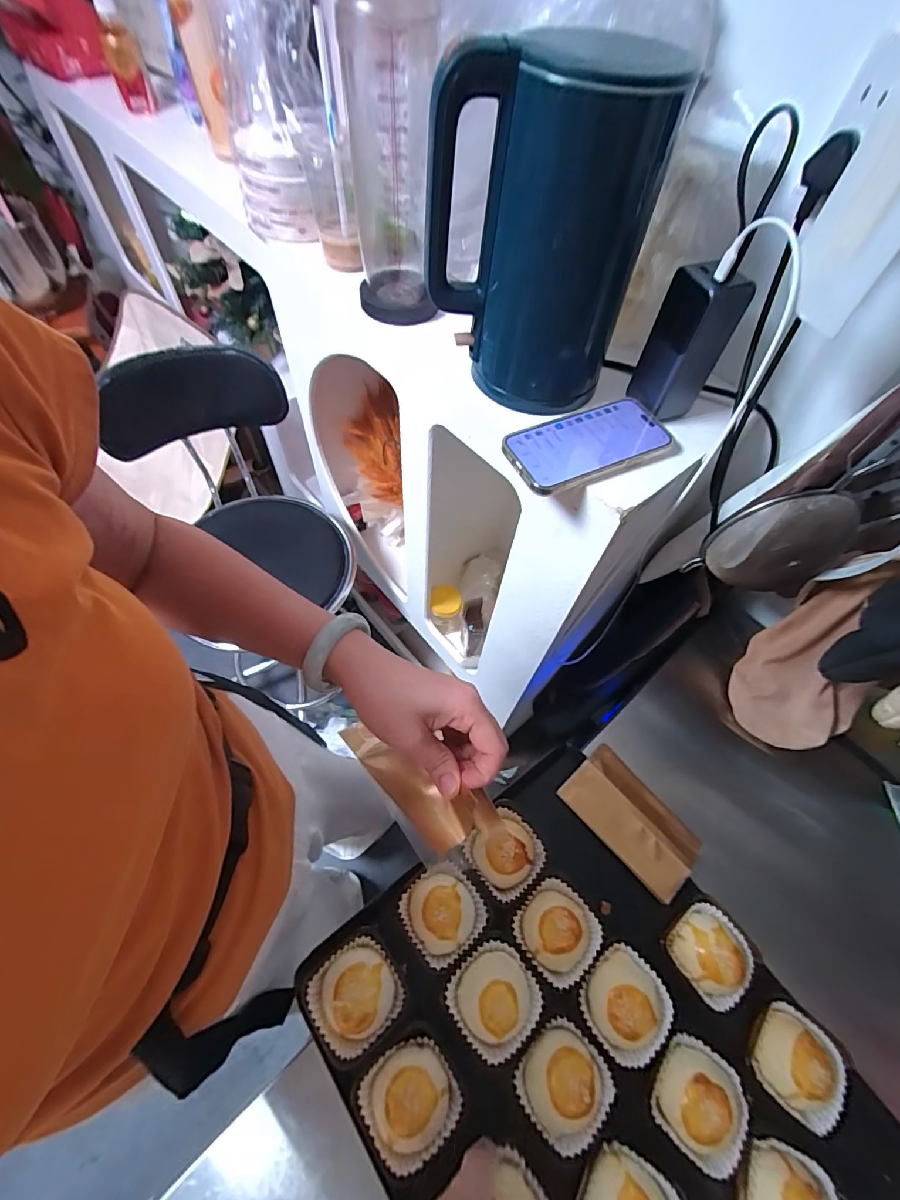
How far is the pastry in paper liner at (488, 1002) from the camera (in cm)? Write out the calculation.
Opposite edges: (462, 964), (527, 1039)
True size across the line of sight: about 8.1 cm
Size in the image = sqrt((527 - 462)^2 + (1039 - 964)^2) = 99 px
Focal length: about 470 px
Distance from the camera = focal length * true size / size in the image = 470 * 8.1 / 99 = 38.5 cm
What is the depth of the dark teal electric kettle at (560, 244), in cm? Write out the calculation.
Opposite edges: (619, 31), (495, 402)
True size across the line of sight: about 35.2 cm
Size in the image = sqrt((619 - 495)^2 + (402 - 31)^2) = 391 px
Distance from the camera = focal length * true size / size in the image = 470 * 35.2 / 391 = 42.3 cm
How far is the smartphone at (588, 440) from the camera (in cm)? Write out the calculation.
Opposite edges: (514, 470), (658, 422)
True size across the line of sight: about 14.9 cm
Size in the image = sqrt((658 - 514)^2 + (470 - 422)^2) = 152 px
Distance from the camera = focal length * true size / size in the image = 470 * 14.9 / 152 = 46.1 cm
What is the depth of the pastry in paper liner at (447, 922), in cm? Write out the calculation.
Opposite edges: (414, 881), (469, 947)
True size across the line of sight: about 7.6 cm
Size in the image = sqrt((469 - 414)^2 + (947 - 881)^2) = 86 px
Distance from the camera = focal length * true size / size in the image = 470 * 7.6 / 86 = 41.5 cm
